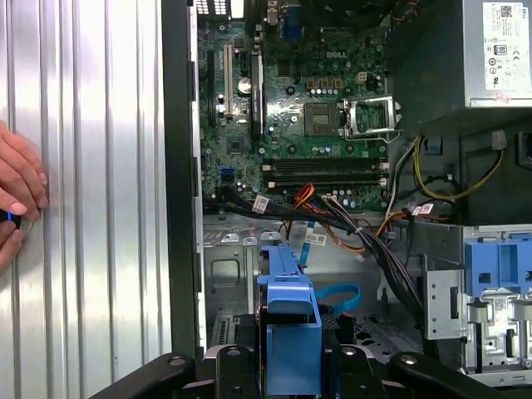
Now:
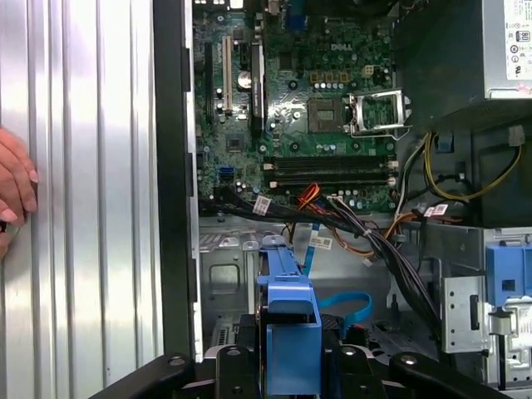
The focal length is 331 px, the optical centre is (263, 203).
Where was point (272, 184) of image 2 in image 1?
[270, 185]
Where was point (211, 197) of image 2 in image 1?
[213, 196]
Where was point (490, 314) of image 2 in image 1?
[468, 304]
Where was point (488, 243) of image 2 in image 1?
[467, 239]
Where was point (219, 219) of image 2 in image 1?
[220, 217]
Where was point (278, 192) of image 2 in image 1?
[276, 192]
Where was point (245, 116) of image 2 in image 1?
[245, 120]
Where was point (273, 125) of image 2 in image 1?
[271, 128]
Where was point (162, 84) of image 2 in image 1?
[170, 94]
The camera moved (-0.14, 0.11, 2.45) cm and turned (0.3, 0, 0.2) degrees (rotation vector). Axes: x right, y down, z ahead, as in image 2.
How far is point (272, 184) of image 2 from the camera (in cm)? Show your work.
In image 1: (270, 185)
Lens distortion: small
Corrected for the turn = (270, 185) rotated by (-0.3, 0, -0.2) degrees = (270, 187)
Disparity in y = 187 - 184 = 3 px, too small to triangulate
Depth ≈ 37.0 cm
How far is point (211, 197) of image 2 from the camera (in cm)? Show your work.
In image 1: (213, 196)
Lens distortion: small
Corrected for the turn = (213, 196) rotated by (-0.3, 0, -0.2) degrees = (213, 198)
Disparity in x = 213 - 211 = 2 px, too small to triangulate
Depth ≈ 37.6 cm
